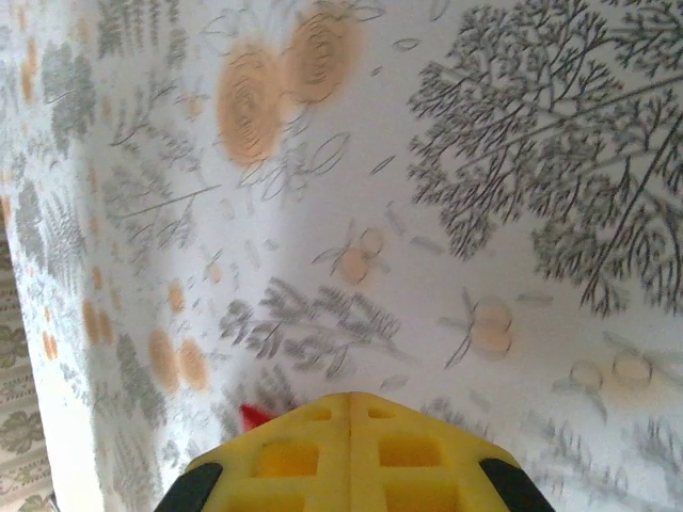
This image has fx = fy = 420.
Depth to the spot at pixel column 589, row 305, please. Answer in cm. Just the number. 8.9
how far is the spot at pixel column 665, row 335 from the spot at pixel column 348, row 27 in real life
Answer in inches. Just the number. 4.4
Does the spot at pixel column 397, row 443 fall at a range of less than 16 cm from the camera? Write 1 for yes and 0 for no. 1
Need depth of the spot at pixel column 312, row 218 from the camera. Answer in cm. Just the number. 14.5
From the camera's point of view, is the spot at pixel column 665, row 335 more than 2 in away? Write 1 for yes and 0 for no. 1
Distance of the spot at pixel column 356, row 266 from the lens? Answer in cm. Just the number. 13.3
